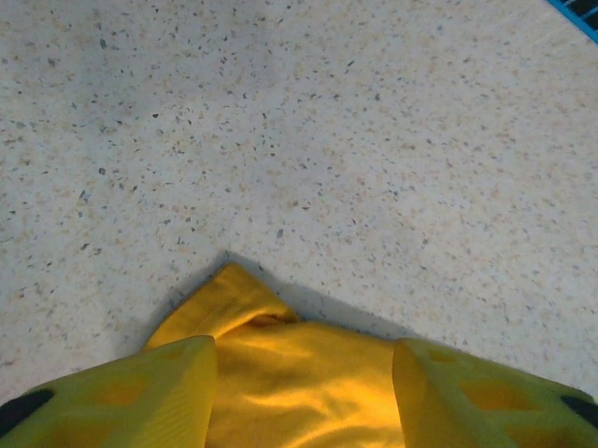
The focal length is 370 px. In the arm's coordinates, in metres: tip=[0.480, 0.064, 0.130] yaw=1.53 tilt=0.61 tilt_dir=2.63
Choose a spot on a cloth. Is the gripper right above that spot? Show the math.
Cloth: pixel (304, 385)
Going straight down, the gripper lands at: (247, 300)
Offset right in the image ≈ 0.029 m
Offset up in the image ≈ -0.045 m
Image right, in the arm's axes = (cos(yaw), sin(yaw)) = (cos(1.53), sin(1.53)) = (0.041, 0.999)
Image up, in the arm's axes = (-sin(yaw), cos(yaw)) = (-0.999, 0.041)
Move = offset right · image right + offset up · image up = 0.029 · (0.041, 0.999) + (-0.045) · (-0.999, 0.041) = (0.046, 0.027) m
New position = tip + move = (0.480, 0.064) + (0.046, 0.027) = (0.526, 0.091) m
Length of the move = √(0.046² + 0.027²) = 0.053 m
Lined up (within 0.02 m)? 0.053 ≥ 0.02, so no
